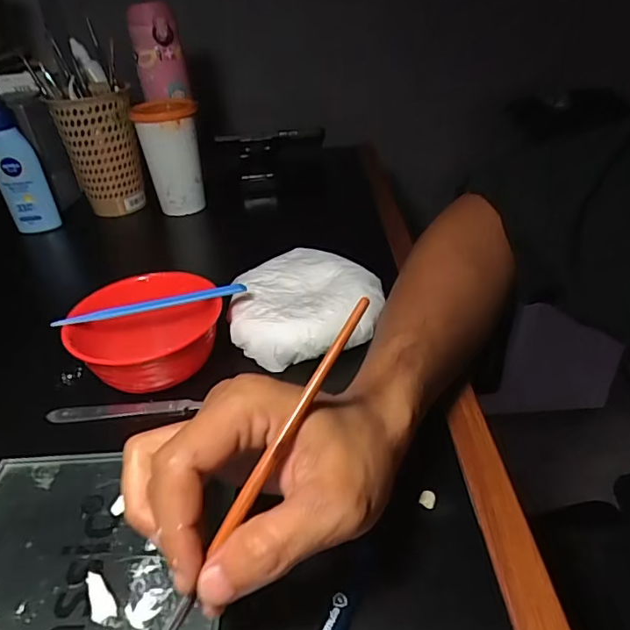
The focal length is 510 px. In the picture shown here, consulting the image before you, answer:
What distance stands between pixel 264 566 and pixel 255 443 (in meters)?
0.05

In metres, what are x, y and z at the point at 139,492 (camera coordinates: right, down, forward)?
(-0.078, 0.078, 0.227)

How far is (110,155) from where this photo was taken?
610mm

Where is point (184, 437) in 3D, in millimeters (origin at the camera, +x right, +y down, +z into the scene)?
(-51, 48, 201)

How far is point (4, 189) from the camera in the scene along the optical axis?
597 mm

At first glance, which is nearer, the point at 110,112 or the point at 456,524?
the point at 456,524

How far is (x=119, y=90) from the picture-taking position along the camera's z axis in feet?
1.95

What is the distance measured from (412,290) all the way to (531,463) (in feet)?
3.31

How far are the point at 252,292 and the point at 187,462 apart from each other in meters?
0.23

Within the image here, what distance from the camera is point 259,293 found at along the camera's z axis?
1.346ft

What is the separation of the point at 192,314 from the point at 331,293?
0.361 ft

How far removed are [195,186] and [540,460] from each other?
97.7 cm

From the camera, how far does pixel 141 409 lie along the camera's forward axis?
363 mm

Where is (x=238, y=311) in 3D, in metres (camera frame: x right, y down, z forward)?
(-0.060, -0.002, 0.401)

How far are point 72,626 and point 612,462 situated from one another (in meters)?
1.16

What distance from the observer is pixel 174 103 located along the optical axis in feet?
1.99

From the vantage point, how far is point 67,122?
0.58 meters

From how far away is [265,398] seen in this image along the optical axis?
22.1cm

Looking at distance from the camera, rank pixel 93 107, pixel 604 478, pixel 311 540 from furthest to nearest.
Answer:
pixel 604 478 > pixel 93 107 > pixel 311 540

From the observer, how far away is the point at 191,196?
631mm

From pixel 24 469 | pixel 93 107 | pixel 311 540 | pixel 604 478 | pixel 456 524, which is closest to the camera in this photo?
pixel 311 540

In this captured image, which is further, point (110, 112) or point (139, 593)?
point (110, 112)

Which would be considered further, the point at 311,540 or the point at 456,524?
the point at 456,524
